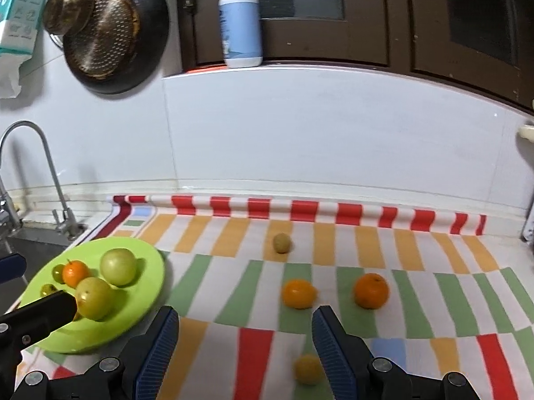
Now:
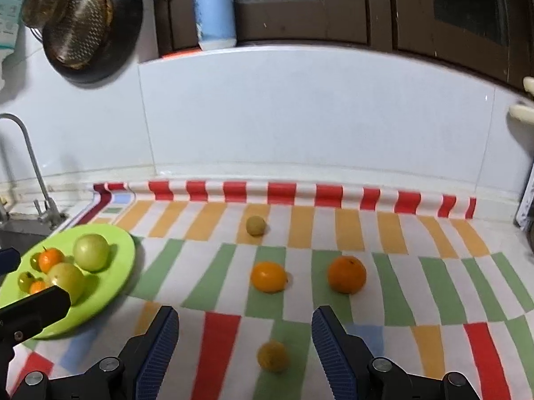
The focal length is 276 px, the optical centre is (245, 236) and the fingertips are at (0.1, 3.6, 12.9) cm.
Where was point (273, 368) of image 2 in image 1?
[307, 381]
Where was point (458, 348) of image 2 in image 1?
[471, 358]
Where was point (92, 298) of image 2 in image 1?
[122, 313]
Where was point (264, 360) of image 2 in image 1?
[299, 374]
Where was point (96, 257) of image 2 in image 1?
[125, 272]
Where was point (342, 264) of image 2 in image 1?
[367, 281]
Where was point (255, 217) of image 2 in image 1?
[281, 234]
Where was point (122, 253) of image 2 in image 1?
[150, 268]
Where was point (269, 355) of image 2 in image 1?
[303, 369]
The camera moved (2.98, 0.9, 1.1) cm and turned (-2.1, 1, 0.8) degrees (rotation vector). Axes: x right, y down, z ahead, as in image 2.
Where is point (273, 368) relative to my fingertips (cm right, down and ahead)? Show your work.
Same point in image 1: (307, 381)
Lens distortion: too large to triangulate
Depth by eye ≈ 19.9 cm
Right of the camera ≈ 2.2 cm
Down from the camera ≈ 10.4 cm
From the fingertips = (right, down, depth) - fingertips = (2.2, 10.4, 19.9) - (0.1, 3.6, 12.9) = (2.1, 6.8, 7.0) cm
Between the fingers? no
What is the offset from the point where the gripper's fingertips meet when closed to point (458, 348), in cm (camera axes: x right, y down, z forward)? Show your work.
Same point in image 1: (471, 358)
Lens distortion: too large to triangulate
Depth by eye ≈ 19.6 cm
Right of the camera ≈ 21.3 cm
Down from the camera ≈ 11.2 cm
From the fingertips = (right, down, depth) - fingertips = (21.3, 11.2, 19.6) - (0.1, 3.6, 12.9) = (21.2, 7.6, 6.7) cm
Between the fingers? no
